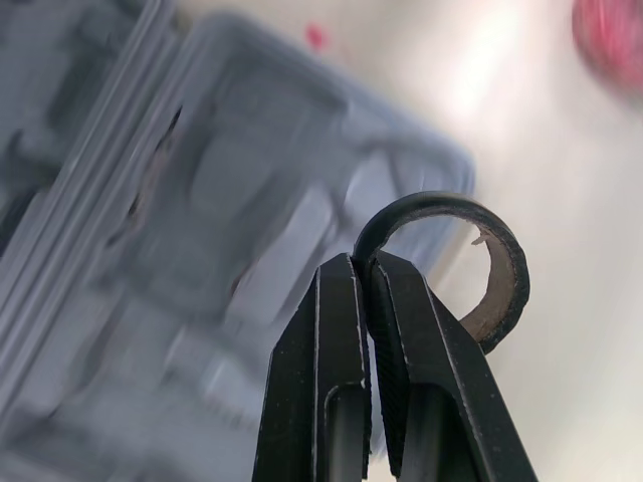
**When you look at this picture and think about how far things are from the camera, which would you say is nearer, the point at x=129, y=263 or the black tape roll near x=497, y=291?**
black tape roll near x=497, y=291

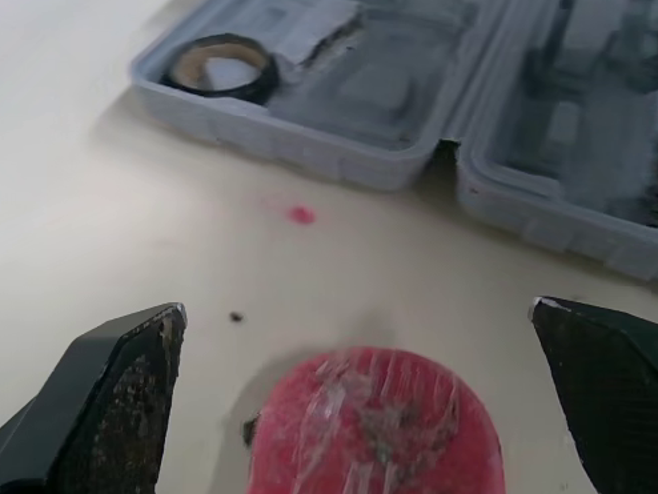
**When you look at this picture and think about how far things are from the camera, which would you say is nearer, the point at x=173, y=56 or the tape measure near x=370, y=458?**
tape measure near x=370, y=458

